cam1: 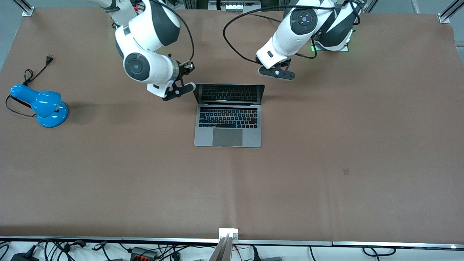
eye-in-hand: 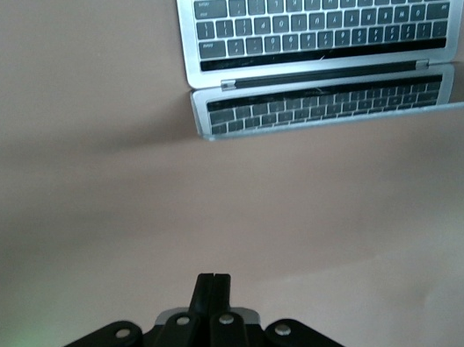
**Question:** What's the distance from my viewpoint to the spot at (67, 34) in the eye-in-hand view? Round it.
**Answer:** ~31 cm

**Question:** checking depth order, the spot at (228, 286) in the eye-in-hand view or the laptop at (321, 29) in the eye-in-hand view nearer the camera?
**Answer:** the spot at (228, 286) in the eye-in-hand view

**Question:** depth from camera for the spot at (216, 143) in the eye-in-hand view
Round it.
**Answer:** ~37 cm

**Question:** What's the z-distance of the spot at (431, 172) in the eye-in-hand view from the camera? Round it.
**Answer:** ~43 cm

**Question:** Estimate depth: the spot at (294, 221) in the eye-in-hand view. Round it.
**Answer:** ~43 cm

